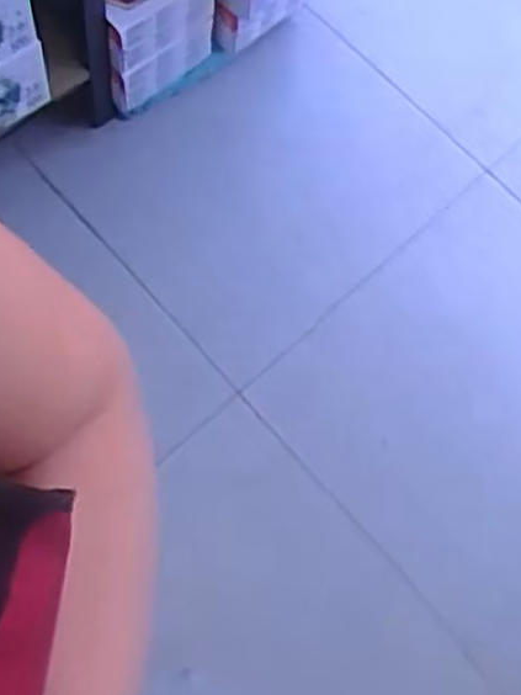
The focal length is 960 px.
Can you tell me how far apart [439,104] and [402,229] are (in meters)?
0.292

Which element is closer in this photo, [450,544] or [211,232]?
[450,544]

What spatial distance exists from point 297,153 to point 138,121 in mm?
310

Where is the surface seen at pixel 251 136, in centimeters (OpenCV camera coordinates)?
(-1.6, -40.5, 180.5)

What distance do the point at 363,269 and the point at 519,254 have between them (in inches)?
11.14

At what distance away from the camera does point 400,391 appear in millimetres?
1645

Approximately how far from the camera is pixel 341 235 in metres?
1.742

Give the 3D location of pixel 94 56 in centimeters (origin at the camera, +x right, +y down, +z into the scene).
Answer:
(-29.3, -51.1, 163.5)

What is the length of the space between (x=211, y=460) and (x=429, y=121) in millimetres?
772

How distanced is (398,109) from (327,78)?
0.503 feet

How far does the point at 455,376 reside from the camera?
1652 millimetres

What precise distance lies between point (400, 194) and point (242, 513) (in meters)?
0.646

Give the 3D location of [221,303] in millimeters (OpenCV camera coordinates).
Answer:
(-67, -81, 1693)

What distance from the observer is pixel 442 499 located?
1575mm

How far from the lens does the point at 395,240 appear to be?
68.20 inches

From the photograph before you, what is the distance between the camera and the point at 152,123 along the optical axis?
1.809m

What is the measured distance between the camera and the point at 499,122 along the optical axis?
1808 mm

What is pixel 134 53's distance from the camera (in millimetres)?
1594

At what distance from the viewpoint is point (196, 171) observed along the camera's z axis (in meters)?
1.781
